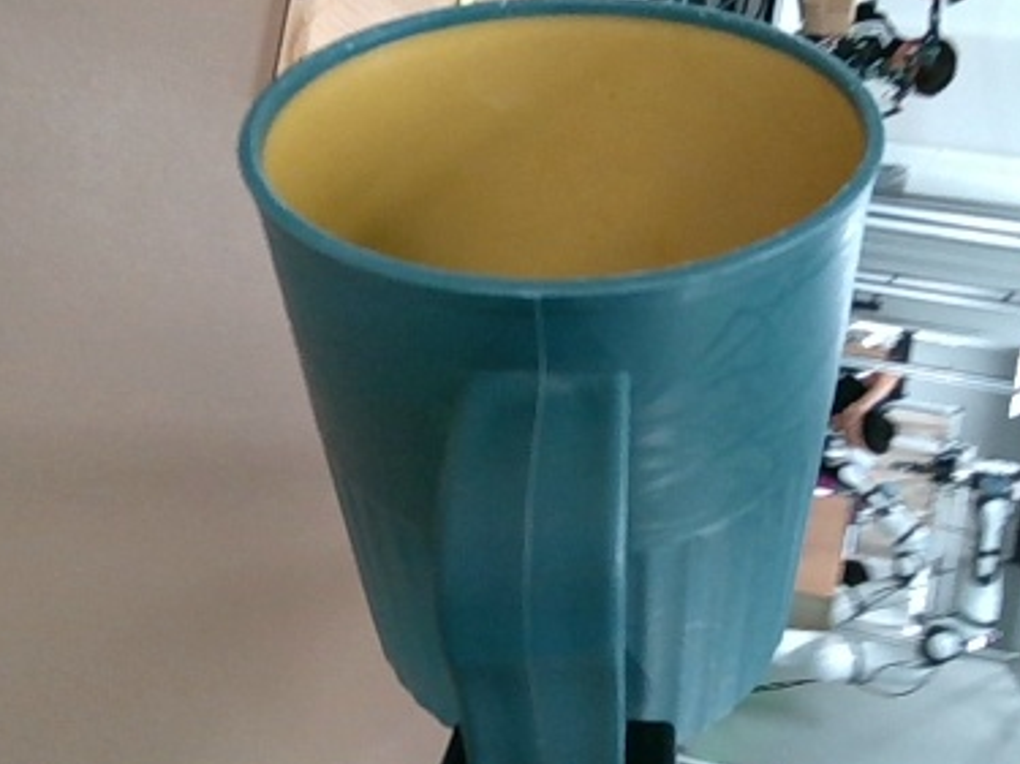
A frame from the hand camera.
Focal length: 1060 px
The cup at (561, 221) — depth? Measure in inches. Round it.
7 in
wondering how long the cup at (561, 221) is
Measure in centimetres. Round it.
11 cm
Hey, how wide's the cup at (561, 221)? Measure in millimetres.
63 mm
